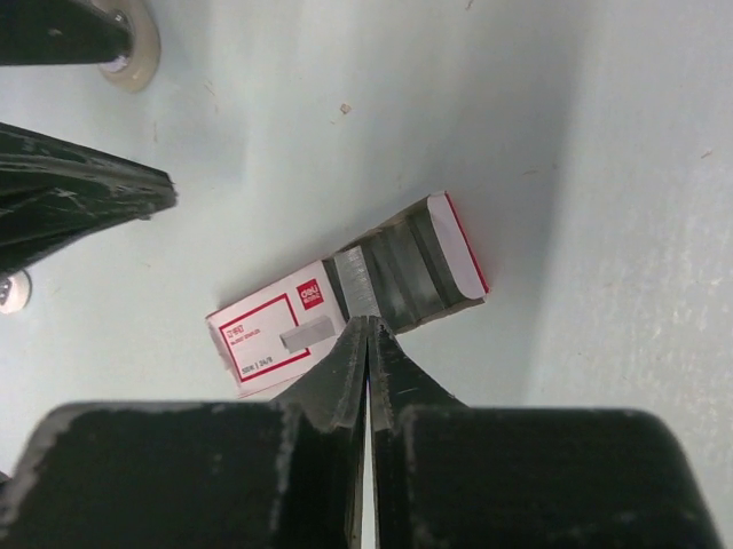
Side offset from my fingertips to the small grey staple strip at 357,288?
4 mm to the left
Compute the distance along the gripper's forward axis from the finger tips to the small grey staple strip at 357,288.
Approx. 23 mm
